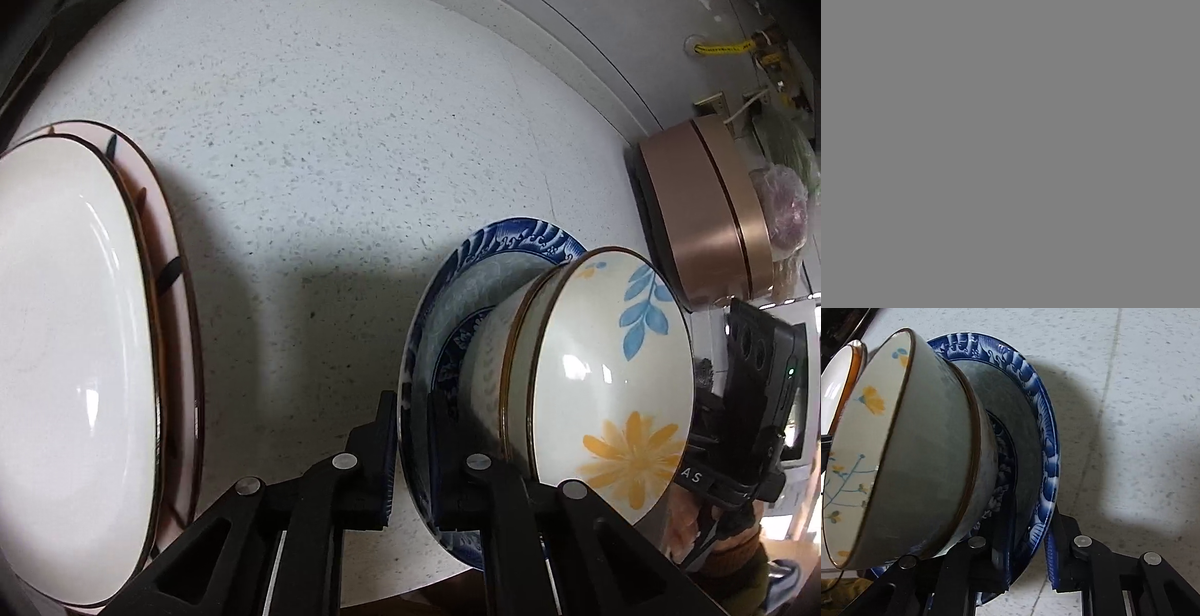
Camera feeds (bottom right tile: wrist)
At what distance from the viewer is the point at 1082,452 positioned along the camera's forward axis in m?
0.133

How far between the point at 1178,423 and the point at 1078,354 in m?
0.082

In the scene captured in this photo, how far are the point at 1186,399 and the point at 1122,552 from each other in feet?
0.330

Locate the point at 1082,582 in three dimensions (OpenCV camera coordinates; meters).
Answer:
(0.024, 0.041, 0.069)

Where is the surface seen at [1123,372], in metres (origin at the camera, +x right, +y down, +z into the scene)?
(0.072, -0.056, 0.128)

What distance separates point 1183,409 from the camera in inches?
4.30

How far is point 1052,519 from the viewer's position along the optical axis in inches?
3.81

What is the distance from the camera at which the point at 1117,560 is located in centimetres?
7.1

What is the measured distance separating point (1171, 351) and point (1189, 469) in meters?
0.080

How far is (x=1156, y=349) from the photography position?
119 millimetres

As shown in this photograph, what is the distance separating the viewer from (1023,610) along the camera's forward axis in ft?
0.429

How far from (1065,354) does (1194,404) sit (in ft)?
0.310

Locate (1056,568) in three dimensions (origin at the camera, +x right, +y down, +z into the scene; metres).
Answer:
(0.016, 0.038, 0.074)

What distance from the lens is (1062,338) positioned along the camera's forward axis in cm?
14.9

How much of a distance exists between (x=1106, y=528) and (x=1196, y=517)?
0.056 metres

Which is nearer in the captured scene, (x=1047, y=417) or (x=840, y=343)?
(x=1047, y=417)

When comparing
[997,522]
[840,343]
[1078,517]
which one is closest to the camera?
[997,522]

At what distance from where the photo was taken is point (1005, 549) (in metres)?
0.080

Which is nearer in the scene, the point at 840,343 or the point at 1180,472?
the point at 1180,472

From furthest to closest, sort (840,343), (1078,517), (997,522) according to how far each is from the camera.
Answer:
(840,343), (1078,517), (997,522)

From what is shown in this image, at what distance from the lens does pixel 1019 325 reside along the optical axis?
16.8cm

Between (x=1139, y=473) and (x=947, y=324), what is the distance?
0.227 metres
